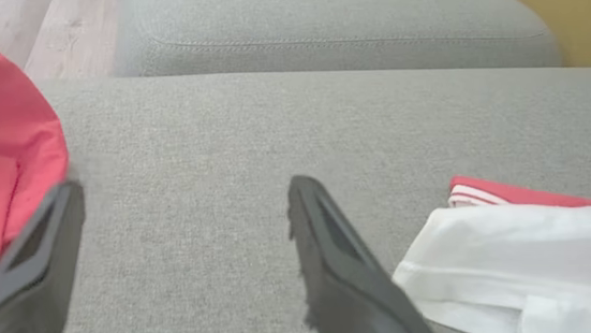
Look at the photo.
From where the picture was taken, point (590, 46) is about 75.7 cm away.
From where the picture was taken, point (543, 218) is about 25.3 cm away.
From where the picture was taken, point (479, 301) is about 25.6 cm away.
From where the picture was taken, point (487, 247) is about 25.0 cm away.
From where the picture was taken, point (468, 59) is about 68.5 cm away.
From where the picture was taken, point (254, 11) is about 64.3 cm away.
